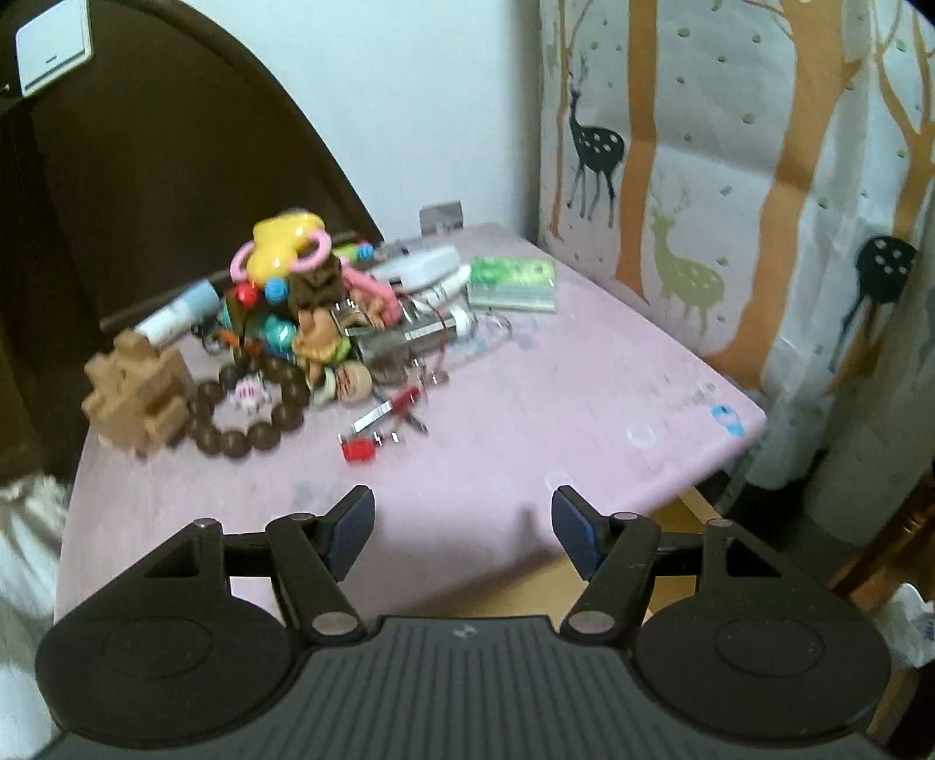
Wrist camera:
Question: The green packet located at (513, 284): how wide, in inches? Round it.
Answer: 3 inches

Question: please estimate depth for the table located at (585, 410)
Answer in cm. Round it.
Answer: 26 centimeters

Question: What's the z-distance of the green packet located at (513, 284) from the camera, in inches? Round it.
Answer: 13 inches

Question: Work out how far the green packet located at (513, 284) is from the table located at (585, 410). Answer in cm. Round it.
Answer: 13 centimeters

